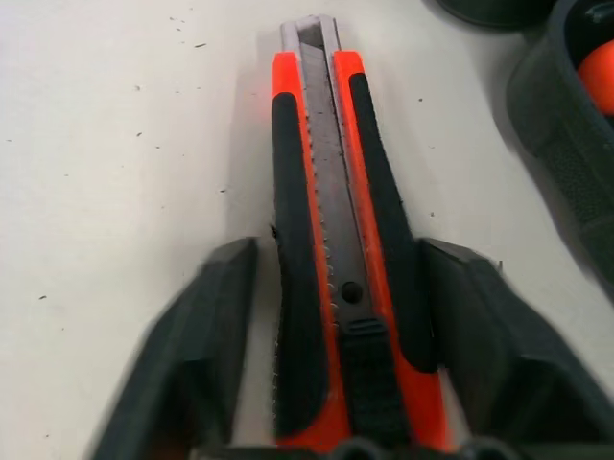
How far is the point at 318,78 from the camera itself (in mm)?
114

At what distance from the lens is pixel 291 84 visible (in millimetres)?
107

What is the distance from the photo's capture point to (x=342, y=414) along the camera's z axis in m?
0.077

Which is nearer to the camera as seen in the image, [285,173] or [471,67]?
[285,173]

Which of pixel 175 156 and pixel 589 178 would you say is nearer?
pixel 589 178

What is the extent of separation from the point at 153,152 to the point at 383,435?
0.318ft

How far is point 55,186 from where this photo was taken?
110mm

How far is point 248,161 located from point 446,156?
59 mm

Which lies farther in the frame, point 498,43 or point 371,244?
point 498,43

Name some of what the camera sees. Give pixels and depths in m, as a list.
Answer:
- worktop (116, 145): 0.115 m
- utility knife (335, 240): 0.095 m

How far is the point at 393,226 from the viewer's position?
3.62 inches

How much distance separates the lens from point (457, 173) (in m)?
0.112

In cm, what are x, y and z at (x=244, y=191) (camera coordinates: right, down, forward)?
(-1.8, -1.2, 11.1)

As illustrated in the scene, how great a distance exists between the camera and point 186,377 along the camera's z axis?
0.063 m

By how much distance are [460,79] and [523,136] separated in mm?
28

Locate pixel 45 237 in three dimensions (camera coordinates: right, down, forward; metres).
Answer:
(-0.073, 0.002, 0.105)

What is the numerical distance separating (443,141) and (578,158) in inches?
1.40

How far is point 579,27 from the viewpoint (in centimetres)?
10.1
